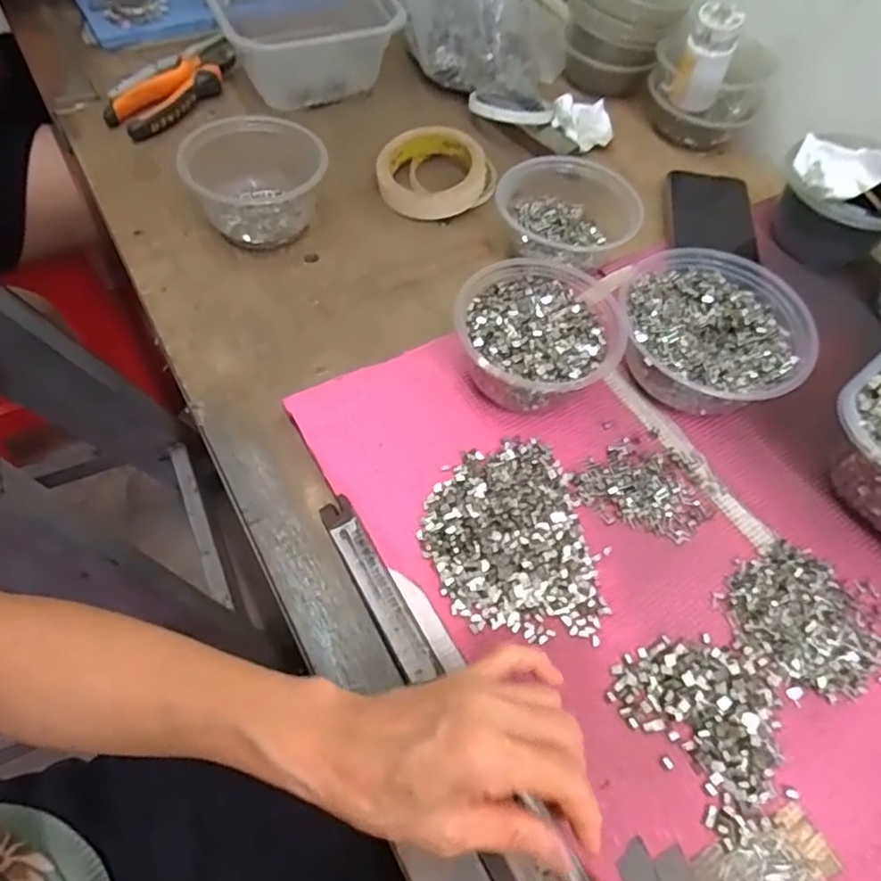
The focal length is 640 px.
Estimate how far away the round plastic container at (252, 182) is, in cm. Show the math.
Edges: (176, 166), (328, 166)
Physical size across the view ≈ 13.0 cm
Size in pixels = 328 - 176 = 152 px
Distance = focal length × physical size / size in pixels = 640 × 13.0 / 152 = 54.7 cm
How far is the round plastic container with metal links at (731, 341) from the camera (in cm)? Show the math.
Edges: (627, 337), (819, 336)
Physical size across the view ≈ 14.3 cm
Size in pixels = √((819 - 627)² + (337 - 336)²) = 192 px
Distance = focal length × physical size / size in pixels = 640 × 14.3 / 192 = 47.7 cm
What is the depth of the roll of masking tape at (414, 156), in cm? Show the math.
Edges: (375, 173), (488, 173)
Physical size across the view ≈ 10.5 cm
Size in pixels = 488 - 375 = 113 px
Distance = focal length × physical size / size in pixels = 640 × 10.5 / 113 = 59.5 cm
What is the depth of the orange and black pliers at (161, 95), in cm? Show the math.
Edges: (108, 126), (235, 55)
Physical size across the view ≈ 14.4 cm
Size in pixels = √((235 - 108)² + (126 - 55)²) = 145 px
Distance = focal length × physical size / size in pixels = 640 × 14.4 / 145 = 63.6 cm
